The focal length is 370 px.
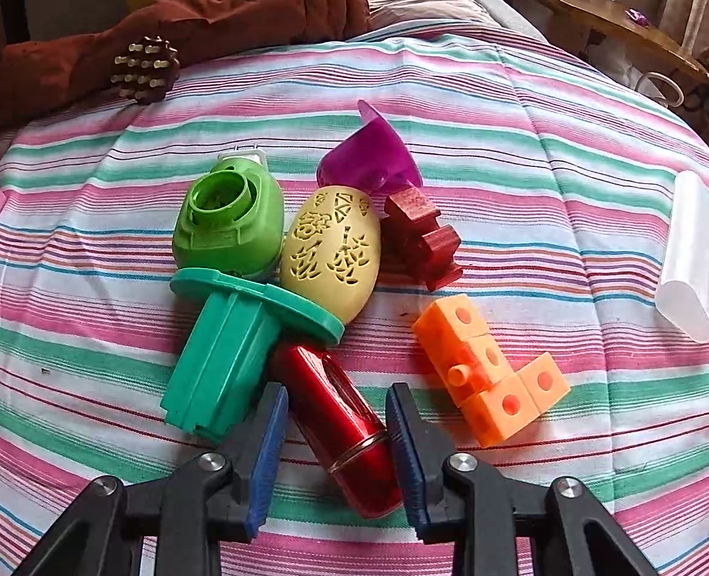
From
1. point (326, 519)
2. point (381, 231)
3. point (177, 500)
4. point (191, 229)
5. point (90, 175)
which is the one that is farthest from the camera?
point (90, 175)

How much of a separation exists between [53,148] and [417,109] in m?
0.330

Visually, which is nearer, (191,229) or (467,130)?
(191,229)

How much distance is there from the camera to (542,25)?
1.865 feet

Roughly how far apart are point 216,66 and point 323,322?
300 millimetres

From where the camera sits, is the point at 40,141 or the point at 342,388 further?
the point at 40,141

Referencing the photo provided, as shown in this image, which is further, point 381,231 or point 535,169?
point 535,169

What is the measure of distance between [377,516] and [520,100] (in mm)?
312

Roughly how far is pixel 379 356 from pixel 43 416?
6.86 inches

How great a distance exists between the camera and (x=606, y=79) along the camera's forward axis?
1.004 feet

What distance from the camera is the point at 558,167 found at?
21.5cm

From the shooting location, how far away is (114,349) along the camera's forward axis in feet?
0.485

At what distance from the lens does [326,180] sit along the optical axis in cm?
18.0

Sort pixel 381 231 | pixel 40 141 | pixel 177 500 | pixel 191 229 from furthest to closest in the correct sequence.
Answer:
pixel 40 141, pixel 381 231, pixel 191 229, pixel 177 500

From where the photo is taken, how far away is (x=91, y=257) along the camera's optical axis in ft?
0.576

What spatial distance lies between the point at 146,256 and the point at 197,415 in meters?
0.112

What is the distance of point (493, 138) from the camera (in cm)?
22.6

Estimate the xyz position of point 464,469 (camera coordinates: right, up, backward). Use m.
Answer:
(0.026, -0.043, -0.075)

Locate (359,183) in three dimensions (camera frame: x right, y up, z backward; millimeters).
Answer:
(3, 52, -176)

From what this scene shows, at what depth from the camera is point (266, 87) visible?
0.253 meters

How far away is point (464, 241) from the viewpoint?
0.183 meters

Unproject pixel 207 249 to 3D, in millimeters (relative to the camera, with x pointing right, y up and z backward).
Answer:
(-60, 16, -141)

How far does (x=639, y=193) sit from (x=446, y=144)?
0.160 meters
